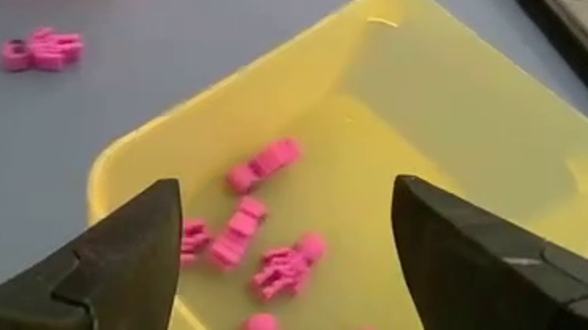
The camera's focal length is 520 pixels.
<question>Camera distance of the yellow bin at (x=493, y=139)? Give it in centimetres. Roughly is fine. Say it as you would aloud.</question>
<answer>Twenty-five centimetres.</answer>
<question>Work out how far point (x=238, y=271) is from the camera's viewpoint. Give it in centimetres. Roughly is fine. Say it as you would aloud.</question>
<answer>Twenty centimetres.</answer>
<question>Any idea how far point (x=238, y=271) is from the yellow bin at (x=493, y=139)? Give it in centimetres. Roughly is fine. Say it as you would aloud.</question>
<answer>Fourteen centimetres.</answer>
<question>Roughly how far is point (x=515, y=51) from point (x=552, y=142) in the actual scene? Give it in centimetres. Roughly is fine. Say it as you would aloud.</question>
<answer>Sixteen centimetres.</answer>
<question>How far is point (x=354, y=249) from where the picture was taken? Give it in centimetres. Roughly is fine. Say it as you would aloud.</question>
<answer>Twenty-three centimetres.</answer>
